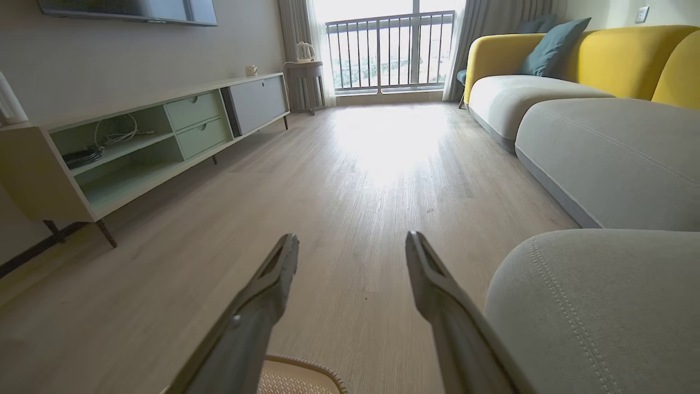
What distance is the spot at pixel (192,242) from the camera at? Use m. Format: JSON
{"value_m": 1.04}

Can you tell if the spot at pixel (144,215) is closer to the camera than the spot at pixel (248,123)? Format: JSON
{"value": true}

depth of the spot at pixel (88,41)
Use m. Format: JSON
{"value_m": 1.23}

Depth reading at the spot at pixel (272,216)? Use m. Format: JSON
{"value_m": 1.17}

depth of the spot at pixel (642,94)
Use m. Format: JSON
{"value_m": 1.18}

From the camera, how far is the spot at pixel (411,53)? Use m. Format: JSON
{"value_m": 3.21}

